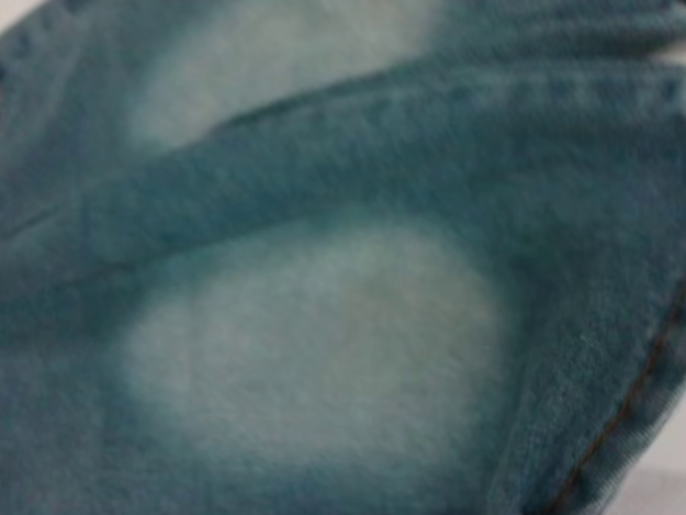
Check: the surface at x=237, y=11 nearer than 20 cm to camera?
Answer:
No.
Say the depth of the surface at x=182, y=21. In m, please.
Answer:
0.354 m.
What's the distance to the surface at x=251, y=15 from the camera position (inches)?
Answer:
13.0 in.
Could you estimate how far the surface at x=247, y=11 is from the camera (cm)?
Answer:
33.2 cm.
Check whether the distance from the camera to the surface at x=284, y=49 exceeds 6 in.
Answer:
Yes.
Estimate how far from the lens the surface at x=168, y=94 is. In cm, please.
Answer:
34.5 cm.
